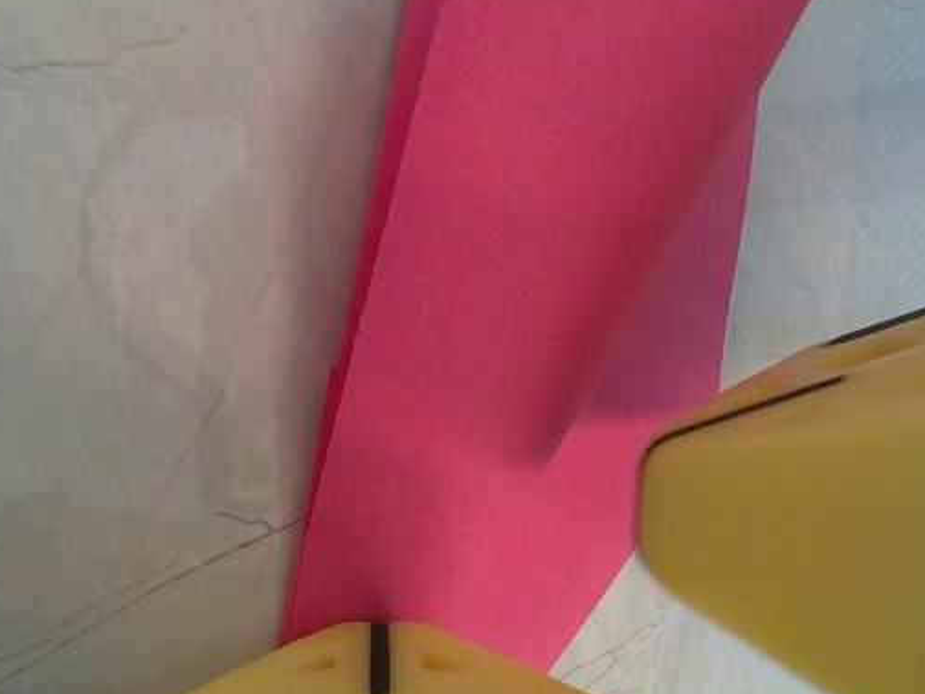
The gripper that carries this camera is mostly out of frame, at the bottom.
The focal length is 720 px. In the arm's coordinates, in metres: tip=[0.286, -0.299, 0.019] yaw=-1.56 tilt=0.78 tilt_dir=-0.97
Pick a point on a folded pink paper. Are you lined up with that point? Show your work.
Folded pink paper: at (533, 316)
Spot straight below the gripper: (363, 655)
Offset right in the image ≈ 0.028 m
Offset up in the image ≈ 0.046 m
Image right, in the arm's axes = (cos(yaw), sin(yaw)) = (cos(-1.56), sin(-1.56)) = (0.011, -1.000)
Image up, in the arm's axes = (-sin(yaw), cos(yaw)) = (1.000, 0.011)
Move = offset right × image right + offset up × image up = 0.028 × (0.011, -1.000) + 0.046 × (1.000, 0.011) = (0.046, -0.027) m
Target = tip + move = (0.286, -0.299) + (0.046, -0.027) = (0.332, -0.326) m
Length of the move = √(0.046² + (-0.027)²) = 0.053 m
Lined up (within 0.02 m)? 0.053 ≥ 0.02, so no
